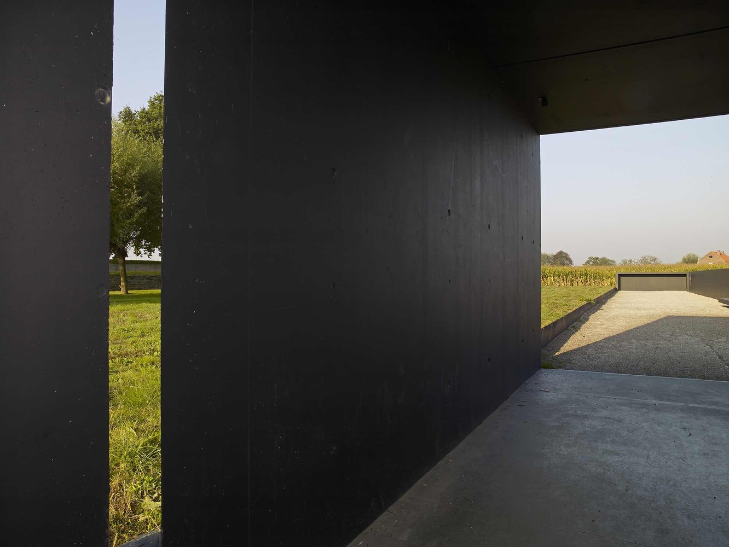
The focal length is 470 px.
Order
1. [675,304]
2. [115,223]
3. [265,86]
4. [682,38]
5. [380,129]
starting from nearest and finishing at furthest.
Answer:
[265,86], [380,129], [682,38], [115,223], [675,304]

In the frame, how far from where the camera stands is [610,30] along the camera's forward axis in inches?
124

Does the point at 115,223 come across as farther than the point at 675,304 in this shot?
No

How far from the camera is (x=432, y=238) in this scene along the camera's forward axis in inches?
96.5

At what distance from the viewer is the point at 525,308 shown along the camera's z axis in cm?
471

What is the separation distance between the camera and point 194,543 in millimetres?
1100

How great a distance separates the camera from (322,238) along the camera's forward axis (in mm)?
1583

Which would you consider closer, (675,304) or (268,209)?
(268,209)

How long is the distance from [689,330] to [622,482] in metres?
7.54

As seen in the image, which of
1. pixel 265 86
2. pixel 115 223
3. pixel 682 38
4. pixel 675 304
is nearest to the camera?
pixel 265 86

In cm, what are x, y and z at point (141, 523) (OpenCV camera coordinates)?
(-92, 103, 192)

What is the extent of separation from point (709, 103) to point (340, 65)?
15.1 ft

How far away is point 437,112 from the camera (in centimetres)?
256

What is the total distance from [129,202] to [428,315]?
5.86 metres

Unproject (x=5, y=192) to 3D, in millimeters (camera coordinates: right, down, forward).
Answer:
(-572, -128, 743)

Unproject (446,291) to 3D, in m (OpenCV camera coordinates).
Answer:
(0.47, 0.10, 2.66)

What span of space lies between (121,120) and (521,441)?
35.3 ft

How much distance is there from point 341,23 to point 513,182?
2910 millimetres

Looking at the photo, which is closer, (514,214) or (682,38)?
(682,38)

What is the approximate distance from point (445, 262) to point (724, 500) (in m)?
1.67

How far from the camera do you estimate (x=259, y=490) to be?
4.28 ft

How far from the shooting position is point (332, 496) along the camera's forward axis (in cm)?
165

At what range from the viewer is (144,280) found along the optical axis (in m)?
3.07
